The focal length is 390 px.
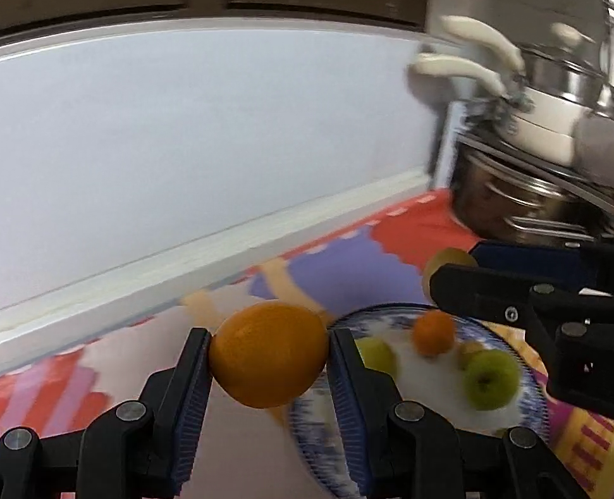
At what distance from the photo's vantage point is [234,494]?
0.696ft

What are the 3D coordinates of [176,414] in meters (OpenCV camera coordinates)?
(-0.027, 0.035, 0.074)

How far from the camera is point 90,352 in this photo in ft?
0.918

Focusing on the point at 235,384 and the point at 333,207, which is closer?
the point at 235,384

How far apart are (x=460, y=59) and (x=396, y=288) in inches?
10.88

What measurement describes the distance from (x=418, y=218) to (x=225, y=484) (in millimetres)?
410

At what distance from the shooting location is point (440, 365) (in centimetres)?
31.4

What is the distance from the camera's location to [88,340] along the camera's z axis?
0.286 metres

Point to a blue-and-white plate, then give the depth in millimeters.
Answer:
[535,398], 273 millimeters

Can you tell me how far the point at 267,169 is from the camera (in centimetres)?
35.9

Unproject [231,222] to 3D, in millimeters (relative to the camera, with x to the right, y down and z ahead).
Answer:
(-71, -25, 361)

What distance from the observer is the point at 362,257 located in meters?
0.438

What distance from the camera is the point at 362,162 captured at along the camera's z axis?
45.1cm

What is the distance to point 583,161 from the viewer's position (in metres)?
0.385

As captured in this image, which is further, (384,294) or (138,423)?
(384,294)

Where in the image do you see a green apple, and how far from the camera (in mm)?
(492, 376), 261 mm

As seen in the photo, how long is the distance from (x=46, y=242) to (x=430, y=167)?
1.691 ft

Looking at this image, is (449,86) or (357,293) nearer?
(357,293)

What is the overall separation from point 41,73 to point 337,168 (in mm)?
316
